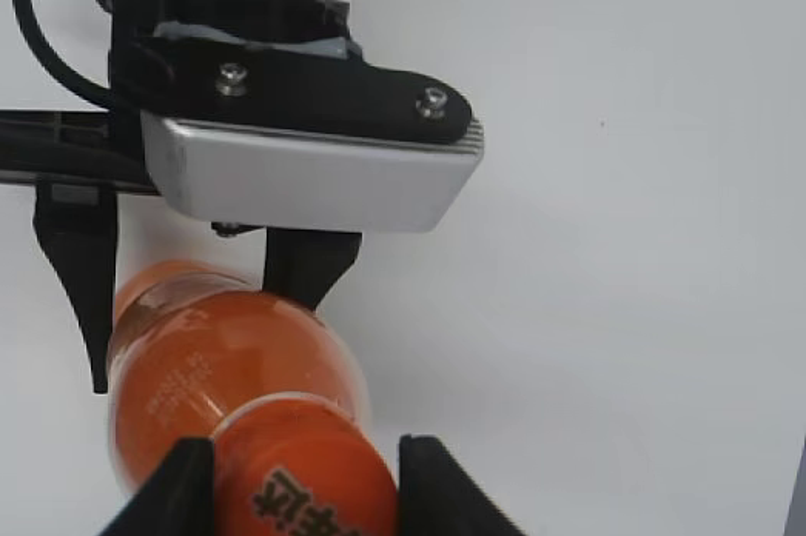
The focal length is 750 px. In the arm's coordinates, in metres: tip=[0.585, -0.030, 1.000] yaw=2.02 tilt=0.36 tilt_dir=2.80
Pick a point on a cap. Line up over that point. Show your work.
Cap: pixel (305, 521)
Spot straight below the gripper: (308, 500)
Error right in the image ≈ -0.003 m
Error up in the image ≈ 0.000 m
Image right, in the arm's axes = (cos(yaw), sin(yaw)) = (cos(2.02), sin(2.02)) = (-0.434, 0.901)
Image up, in the arm's axes = (-sin(yaw), cos(yaw)) = (-0.901, -0.434)
Move = error right · image right + error up · image up = -0.003 · (-0.434, 0.901) + 0.000 · (-0.901, -0.434) = (0.001, -0.003) m
Goal = tip + move = (0.585, -0.030) + (0.001, -0.003) = (0.586, -0.033) m
Distance to move = √(0.001² + (-0.003)²) = 0.003 m
Lined up already (within 0.02 m)? 0.003 < 0.02, so yes
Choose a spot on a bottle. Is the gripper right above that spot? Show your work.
Bottle: pixel (221, 371)
Spot straight below the gripper: (308, 500)
Error right in the image ≈ -0.009 m
Error up in the image ≈ 0.016 m
Image right, in the arm's axes = (cos(yaw), sin(yaw)) = (cos(2.02), sin(2.02)) = (-0.434, 0.901)
Image up, in the arm's axes = (-sin(yaw), cos(yaw)) = (-0.901, -0.434)
Move = error right · image right + error up · image up = -0.009 · (-0.434, 0.901) + 0.016 · (-0.901, -0.434) = (-0.011, -0.015) m
Goal = tip + move = (0.585, -0.030) + (-0.011, -0.015) = (0.574, -0.045) m
Distance to move = √((-0.011)² + (-0.015)²) = 0.019 m
Lined up (within 0.02 m)? 0.019 < 0.02, so yes
